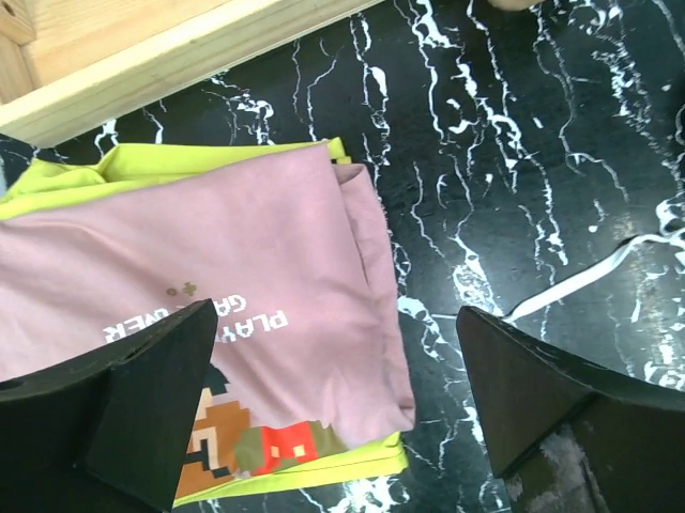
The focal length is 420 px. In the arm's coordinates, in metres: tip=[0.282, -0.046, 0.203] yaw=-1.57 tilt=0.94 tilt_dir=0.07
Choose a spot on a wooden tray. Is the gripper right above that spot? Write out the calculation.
Wooden tray: pixel (72, 79)
Where the gripper would land: (357, 302)
Error right in the image ≈ -0.217 m
Error up in the image ≈ 0.164 m
Image right, in the arm's axes = (cos(yaw), sin(yaw)) = (cos(-1.57), sin(-1.57)) = (0.001, -1.000)
Image up, in the arm's axes = (-sin(yaw), cos(yaw)) = (1.000, 0.001)
Move = error right × image right + error up × image up = -0.217 × (0.001, -1.000) + 0.164 × (1.000, 0.001) = (0.164, 0.217) m
Target = tip + move = (0.282, -0.046) + (0.164, 0.217) = (0.446, 0.171) m
Distance to move = √(0.164² + 0.217²) = 0.272 m
Lined up (within 0.02 m)? 0.272 ≥ 0.02, so no
